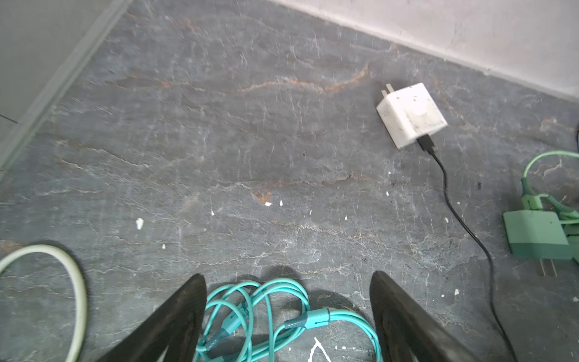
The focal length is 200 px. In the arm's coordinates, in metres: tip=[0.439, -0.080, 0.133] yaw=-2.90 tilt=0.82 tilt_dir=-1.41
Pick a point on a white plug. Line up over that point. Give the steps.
White plug: pixel (409, 112)
Spot straight below the gripper: (277, 269)
Error right in the image: about 0.151 m
Error up in the image: about 0.158 m
Image right, in the arm's axes = (cos(yaw), sin(yaw)) = (cos(-2.90), sin(-2.90)) = (-0.971, -0.239)
Image up, in the arm's axes = (-sin(yaw), cos(yaw)) = (0.239, -0.971)
Move = error right * image right + error up * image up = 0.151 * (-0.971, -0.239) + 0.158 * (0.239, -0.971) = (-0.109, -0.190) m
New position = tip + move = (0.439, -0.080) + (-0.109, -0.190) = (0.330, -0.270) m
Distance to move = sqrt((-0.109)^2 + (-0.190)^2) = 0.219 m
Already lined up (within 0.02 m)? 0.219 >= 0.02, so no
